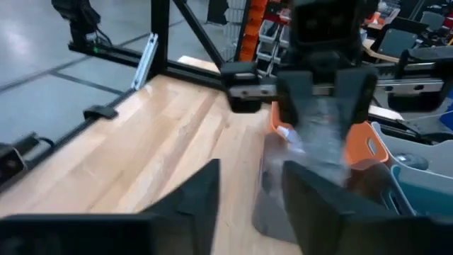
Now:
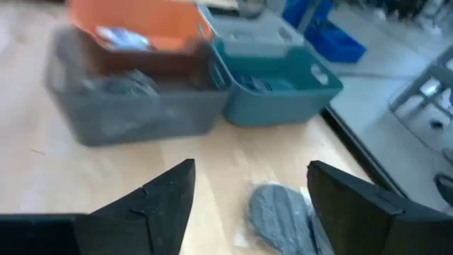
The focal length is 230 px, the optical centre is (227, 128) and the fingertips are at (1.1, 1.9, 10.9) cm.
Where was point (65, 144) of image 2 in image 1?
[244, 223]
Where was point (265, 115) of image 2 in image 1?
out of view
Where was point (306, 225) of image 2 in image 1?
out of view
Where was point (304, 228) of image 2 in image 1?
out of view
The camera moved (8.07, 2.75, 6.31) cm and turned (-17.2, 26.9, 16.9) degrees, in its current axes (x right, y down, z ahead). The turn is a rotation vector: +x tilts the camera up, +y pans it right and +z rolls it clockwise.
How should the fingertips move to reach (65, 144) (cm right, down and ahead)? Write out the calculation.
In image 1: (244, 223)
Lens distortion: small
Corrected for the turn = (244, 223) rotated by (17.2, -26.9, -16.9) degrees = (152, 159)
Parallax in x = 152 - 65 = 87 px
Pixels from centre = 152 - 227 = -75 px
Depth = (focal length * move right - pixels from centre * move ahead) / parallax = (230 * 8.07 - (-75) * 6.31) / 87 = (1856.1 - (-473.25)) / 87 = 2329.35 / 87 = 26.8 cm
Right of the camera: about -19.2 cm
Down from the camera: about 1.9 cm
From the fingertips = (right, down, depth) - fingertips = (-19.2, 1.9, 26.8) - (1.1, 1.9, 10.9) = (-20.3, 0.0, 15.9) cm
Would the fingertips close on that exact spot? no
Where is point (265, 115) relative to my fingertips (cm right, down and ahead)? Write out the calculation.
In image 1: out of view, so can't triangulate
Estimated depth: about 33.9 cm
Right of the camera = (x - centre x) * depth / focal length = (265 - 227) * 33.9 / 230 = 5.6 cm
Down from the camera = (y - centre y) * depth / focal length = (115 - 128) * 33.9 / 230 = -1.9 cm
From the fingertips = (right, down, depth) - fingertips = (5.6, -1.9, 33.9) - (1.1, 1.9, 10.9) = (4.5, -3.8, 23.0) cm
Would the fingertips close on that exact spot? no
